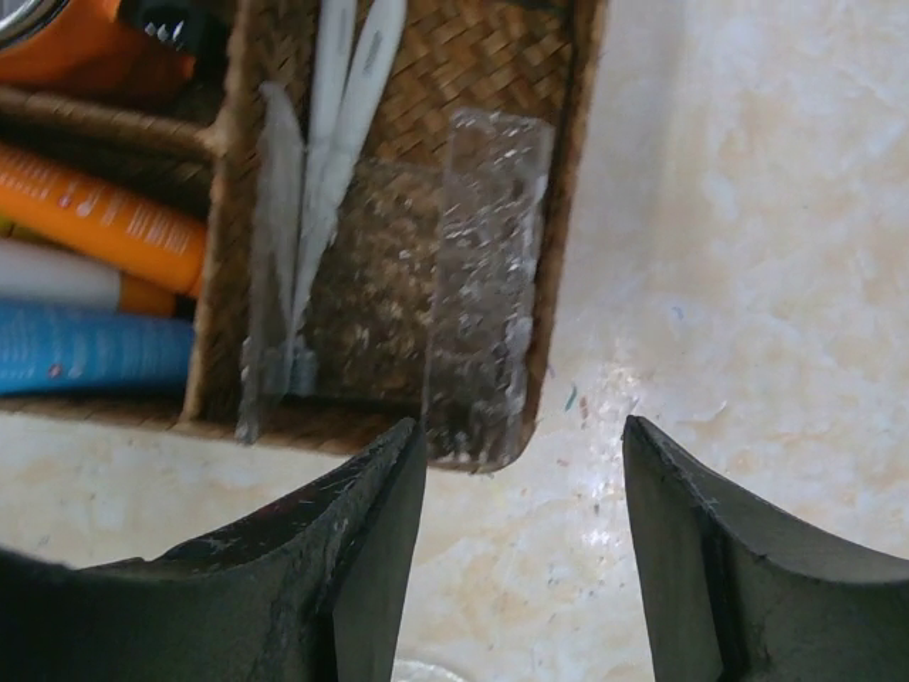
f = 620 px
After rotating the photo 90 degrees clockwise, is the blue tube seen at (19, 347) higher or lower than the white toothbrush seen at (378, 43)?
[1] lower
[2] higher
[2]
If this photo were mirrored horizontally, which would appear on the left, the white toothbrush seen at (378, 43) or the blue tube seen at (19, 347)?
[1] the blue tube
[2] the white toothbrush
[2]
